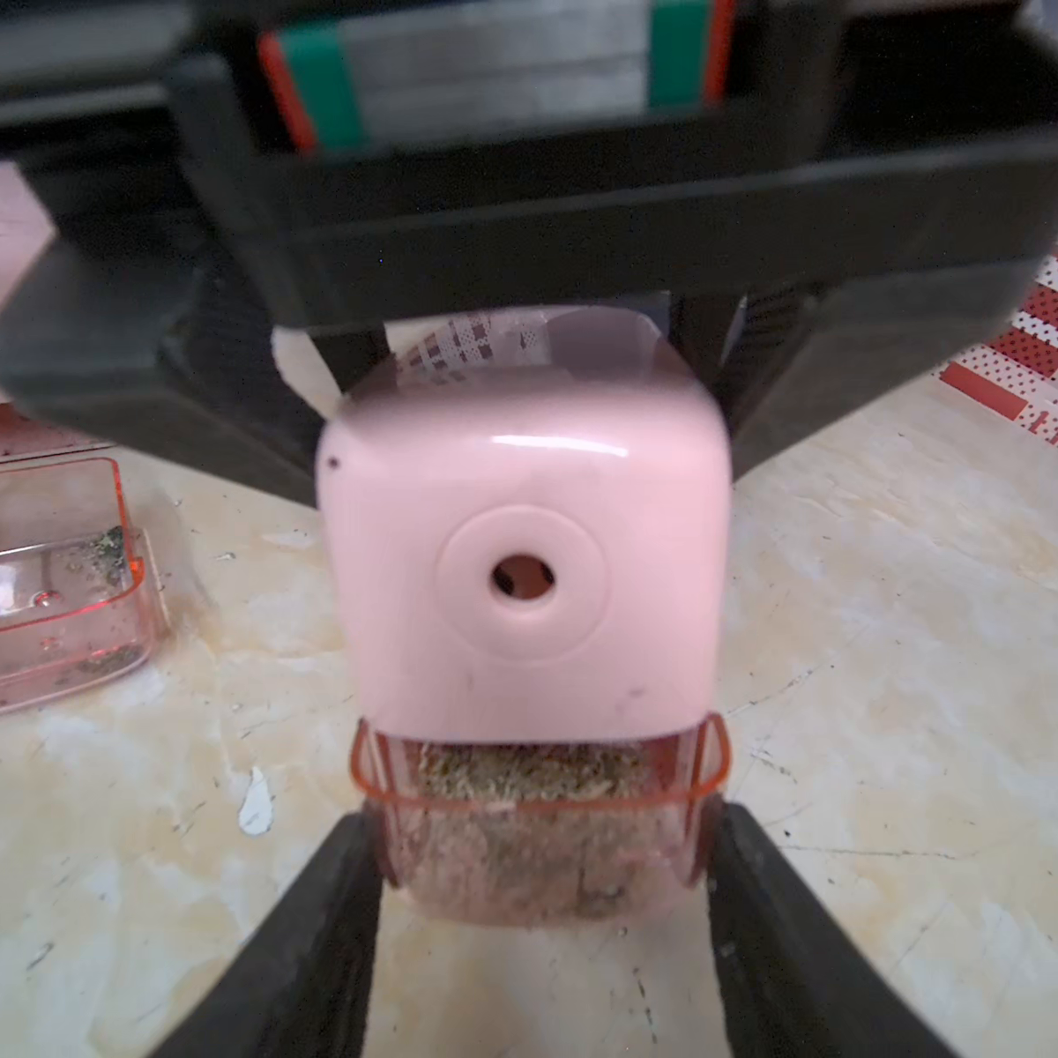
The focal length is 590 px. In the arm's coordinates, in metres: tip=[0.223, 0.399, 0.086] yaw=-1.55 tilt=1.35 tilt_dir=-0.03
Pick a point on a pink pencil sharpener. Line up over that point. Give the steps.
Pink pencil sharpener: at (527, 457)
Where the gripper would land: (475, 997)
Offset right in the picture ≈ -0.015 m, after correcting for the viewing angle (in raw pixels, the point is right of the landing spot)
Offset up in the picture ≈ 0.014 m
Picture right, in the arm's axes = (cos(yaw), sin(yaw)) = (cos(-1.55), sin(-1.55)) = (0.021, -1.000)
Picture up, in the arm's axes = (-sin(yaw), cos(yaw)) = (1.000, 0.021)
Move = offset right × picture right + offset up × picture up = -0.015 × (0.021, -1.000) + 0.014 × (1.000, 0.021) = (0.014, 0.015) m
New position = tip + move = (0.223, 0.399) + (0.014, 0.015) = (0.237, 0.414) m
Distance to move = √(0.014² + 0.015²) = 0.021 m
Lined up before the move (within 0.02 m)? 0.021 ≥ 0.02, so no
